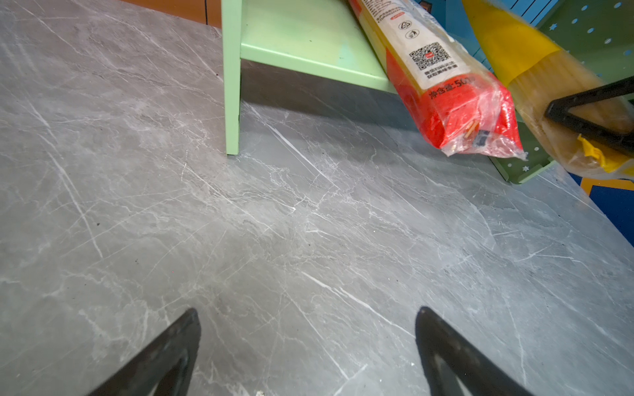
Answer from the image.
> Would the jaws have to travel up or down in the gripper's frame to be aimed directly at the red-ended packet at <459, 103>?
Up.
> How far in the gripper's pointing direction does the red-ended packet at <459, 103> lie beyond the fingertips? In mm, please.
About 97 mm.
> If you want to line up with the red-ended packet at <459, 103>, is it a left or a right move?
Right.
